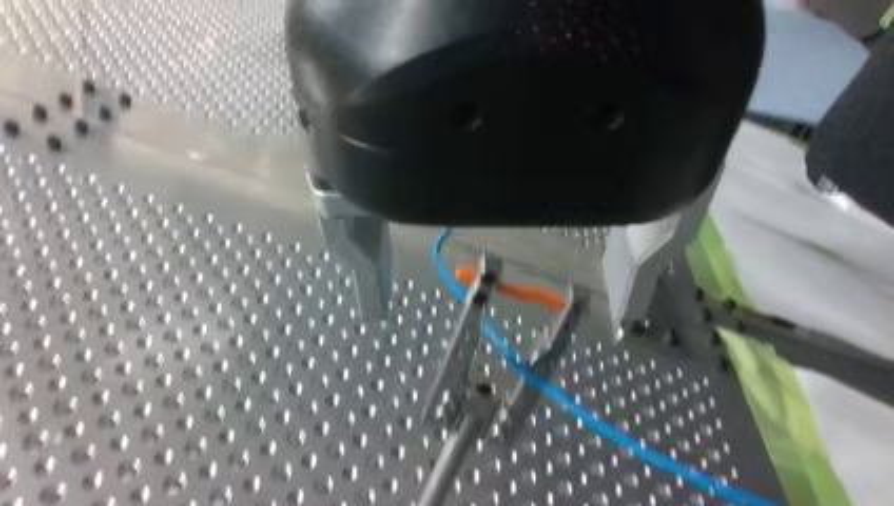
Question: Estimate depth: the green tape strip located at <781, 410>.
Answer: 45 centimeters

